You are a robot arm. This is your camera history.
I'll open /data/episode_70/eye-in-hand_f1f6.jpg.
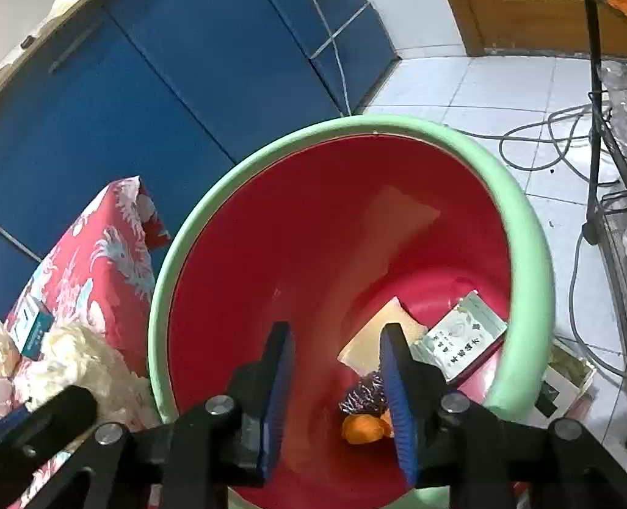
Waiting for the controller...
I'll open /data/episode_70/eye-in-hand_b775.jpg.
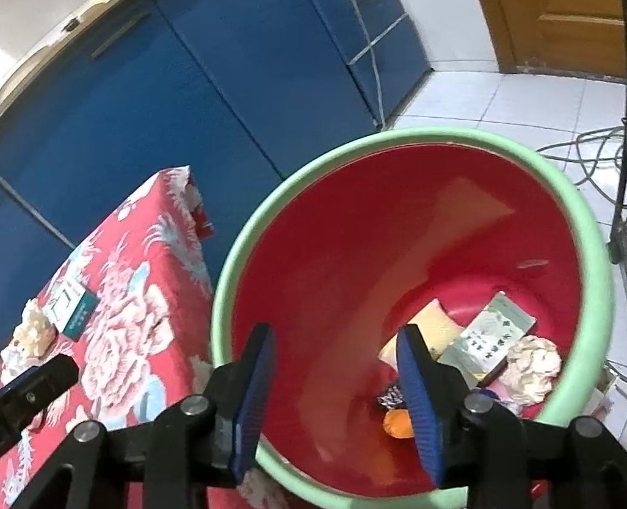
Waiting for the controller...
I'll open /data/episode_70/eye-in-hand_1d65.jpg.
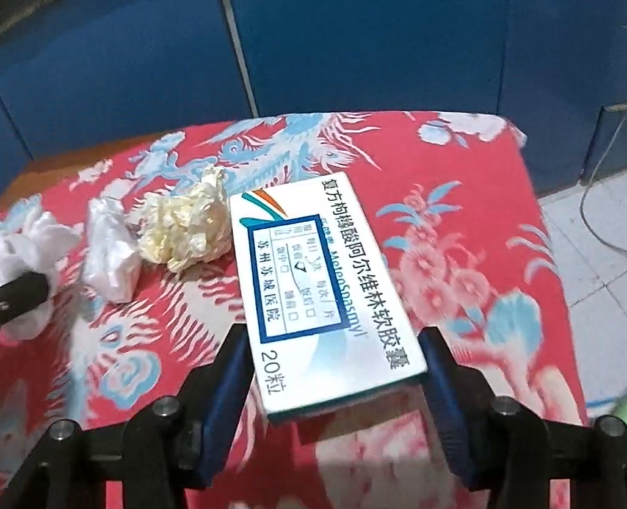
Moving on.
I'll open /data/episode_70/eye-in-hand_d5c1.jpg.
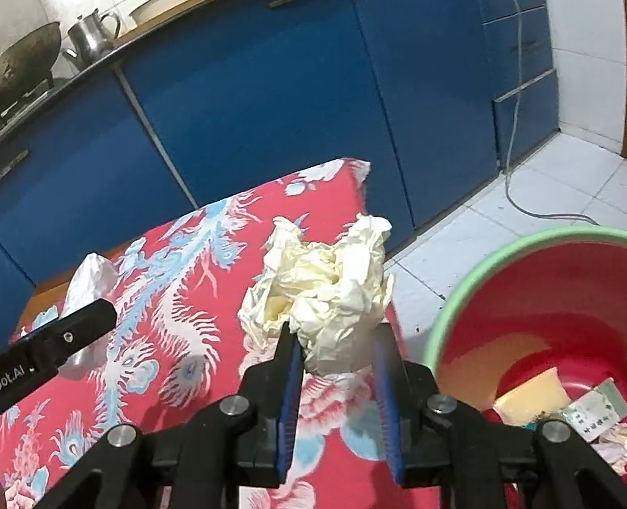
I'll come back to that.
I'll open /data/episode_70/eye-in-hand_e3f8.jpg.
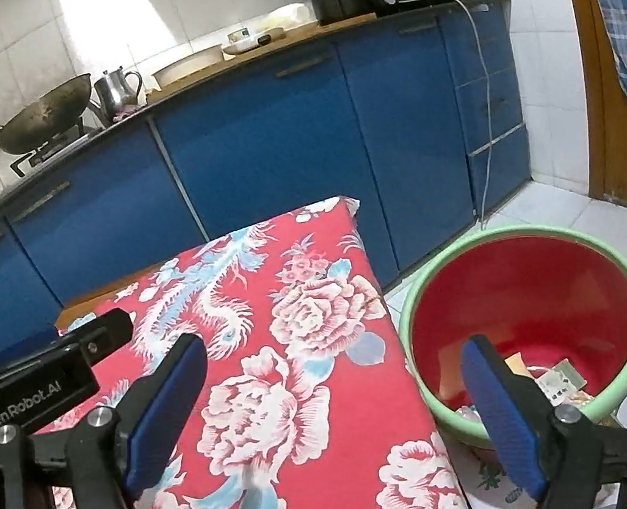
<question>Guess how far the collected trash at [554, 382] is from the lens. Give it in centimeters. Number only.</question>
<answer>42.1</answer>
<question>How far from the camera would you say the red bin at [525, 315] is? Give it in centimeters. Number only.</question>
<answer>44.7</answer>
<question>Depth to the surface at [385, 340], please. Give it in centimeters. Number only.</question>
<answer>30.9</answer>
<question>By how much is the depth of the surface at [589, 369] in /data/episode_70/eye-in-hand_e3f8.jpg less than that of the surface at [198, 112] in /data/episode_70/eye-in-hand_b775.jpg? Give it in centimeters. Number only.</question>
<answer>36.6</answer>
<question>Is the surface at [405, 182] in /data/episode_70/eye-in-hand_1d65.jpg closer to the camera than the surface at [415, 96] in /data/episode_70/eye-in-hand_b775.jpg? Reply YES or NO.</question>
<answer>YES</answer>
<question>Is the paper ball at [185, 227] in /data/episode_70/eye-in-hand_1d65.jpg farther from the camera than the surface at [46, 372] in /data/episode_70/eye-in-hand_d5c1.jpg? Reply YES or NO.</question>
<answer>YES</answer>
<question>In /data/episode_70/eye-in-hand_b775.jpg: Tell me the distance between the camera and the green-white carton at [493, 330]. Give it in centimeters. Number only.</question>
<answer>35.4</answer>
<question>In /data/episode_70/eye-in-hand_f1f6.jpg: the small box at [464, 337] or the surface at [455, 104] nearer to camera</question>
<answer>small box at [464, 337]</answer>
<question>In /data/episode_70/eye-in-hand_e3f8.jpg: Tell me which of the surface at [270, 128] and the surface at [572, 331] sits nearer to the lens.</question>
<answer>surface at [572, 331]</answer>
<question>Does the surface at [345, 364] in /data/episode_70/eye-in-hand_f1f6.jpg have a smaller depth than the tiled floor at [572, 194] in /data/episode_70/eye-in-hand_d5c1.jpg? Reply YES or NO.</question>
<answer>YES</answer>
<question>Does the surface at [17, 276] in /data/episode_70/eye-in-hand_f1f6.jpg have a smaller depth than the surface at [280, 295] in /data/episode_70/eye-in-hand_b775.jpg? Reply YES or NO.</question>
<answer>NO</answer>
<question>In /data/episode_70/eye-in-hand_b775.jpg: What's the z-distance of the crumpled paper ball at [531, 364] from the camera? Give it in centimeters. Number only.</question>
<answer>30.0</answer>
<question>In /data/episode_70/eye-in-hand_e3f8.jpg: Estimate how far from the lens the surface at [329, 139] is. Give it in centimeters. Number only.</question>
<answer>89.8</answer>
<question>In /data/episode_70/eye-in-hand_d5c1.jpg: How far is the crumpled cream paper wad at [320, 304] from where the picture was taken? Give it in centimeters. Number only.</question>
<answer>11.8</answer>
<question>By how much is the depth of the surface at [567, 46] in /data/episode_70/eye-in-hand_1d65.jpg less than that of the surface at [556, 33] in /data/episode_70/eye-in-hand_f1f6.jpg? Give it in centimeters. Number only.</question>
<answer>25.9</answer>
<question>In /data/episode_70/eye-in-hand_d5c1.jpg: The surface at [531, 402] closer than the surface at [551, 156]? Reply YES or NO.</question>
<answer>YES</answer>
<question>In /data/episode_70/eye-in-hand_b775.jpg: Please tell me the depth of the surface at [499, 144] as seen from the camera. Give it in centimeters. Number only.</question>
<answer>19.5</answer>
